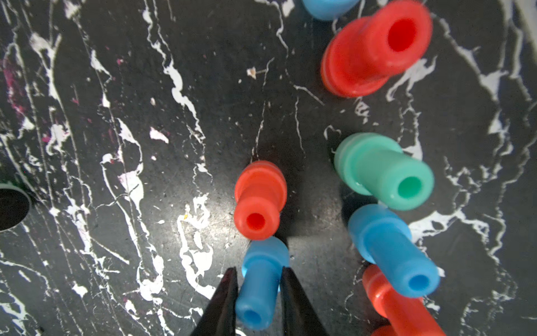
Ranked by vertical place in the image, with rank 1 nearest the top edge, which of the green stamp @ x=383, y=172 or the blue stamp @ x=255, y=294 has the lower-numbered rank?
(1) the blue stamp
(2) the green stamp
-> 2
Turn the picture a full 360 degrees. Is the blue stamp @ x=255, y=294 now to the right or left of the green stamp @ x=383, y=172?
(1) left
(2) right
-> 1
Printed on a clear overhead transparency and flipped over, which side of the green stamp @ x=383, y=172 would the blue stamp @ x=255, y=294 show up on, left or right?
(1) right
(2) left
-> 1
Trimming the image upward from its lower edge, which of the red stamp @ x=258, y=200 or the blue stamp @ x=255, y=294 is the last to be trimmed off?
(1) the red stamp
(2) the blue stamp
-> 1
